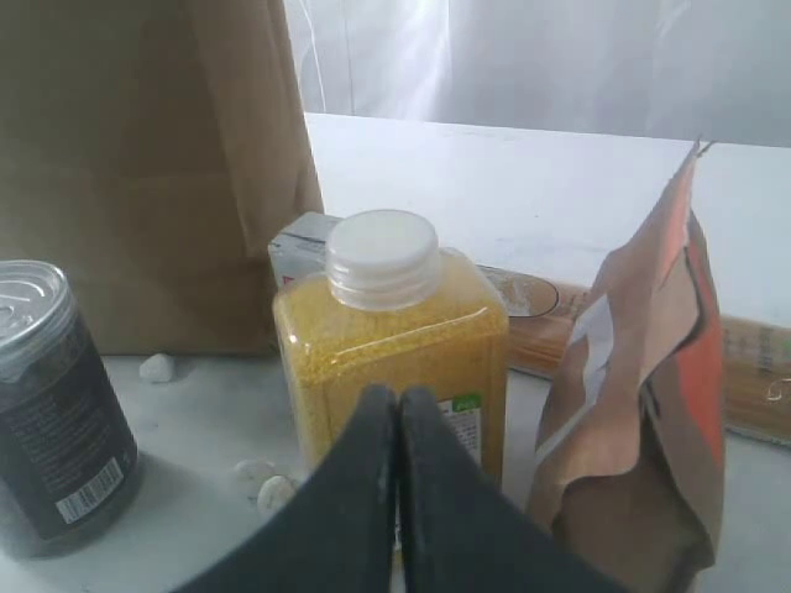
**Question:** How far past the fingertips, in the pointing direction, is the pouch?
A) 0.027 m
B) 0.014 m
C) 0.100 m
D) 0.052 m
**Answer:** D)

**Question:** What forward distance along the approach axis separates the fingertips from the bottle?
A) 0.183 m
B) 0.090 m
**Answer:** B)

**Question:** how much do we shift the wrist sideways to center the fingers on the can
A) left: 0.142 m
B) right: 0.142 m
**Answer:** A)

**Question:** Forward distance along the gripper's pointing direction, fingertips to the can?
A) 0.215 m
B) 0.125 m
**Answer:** B)

